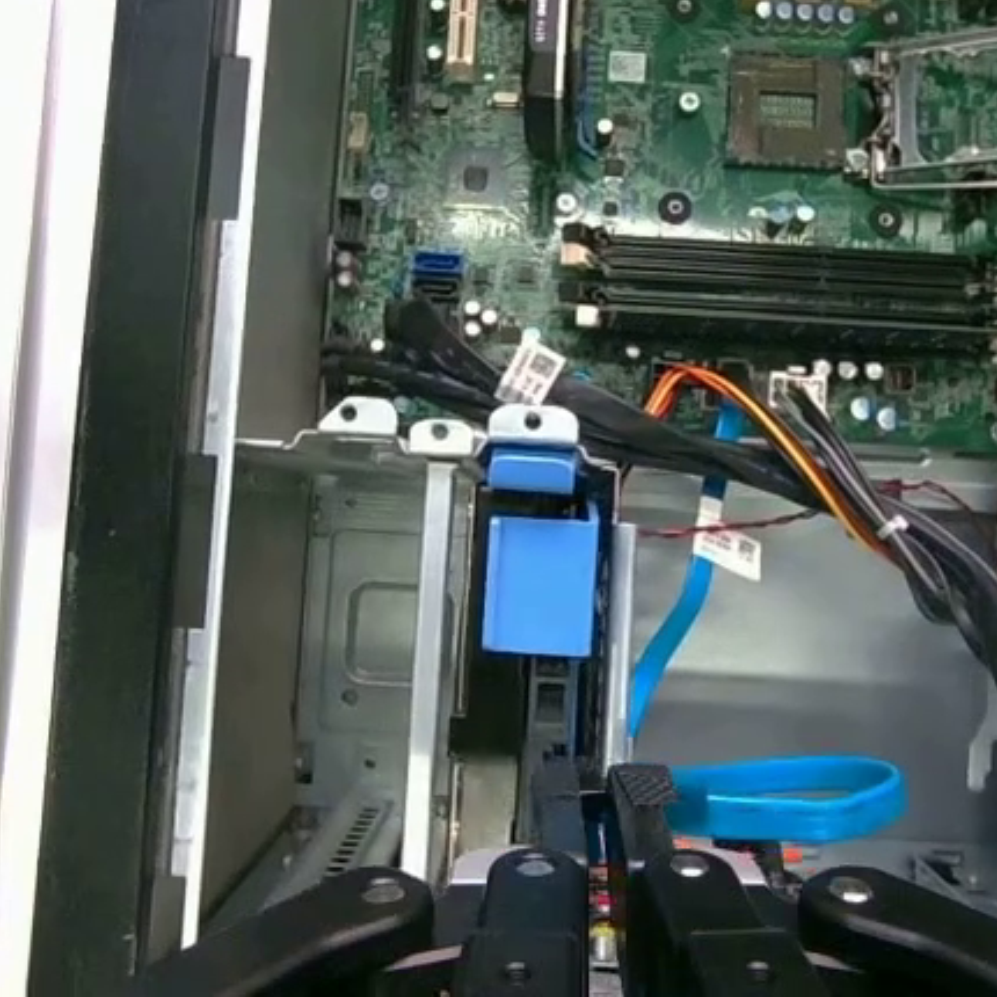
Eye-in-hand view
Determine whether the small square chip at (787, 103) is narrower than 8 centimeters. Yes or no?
yes
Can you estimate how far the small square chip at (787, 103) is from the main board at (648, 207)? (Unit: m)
0.063 meters
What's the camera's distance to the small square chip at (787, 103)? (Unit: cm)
32.7 centimeters
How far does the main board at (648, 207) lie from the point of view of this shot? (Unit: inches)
12.8 inches
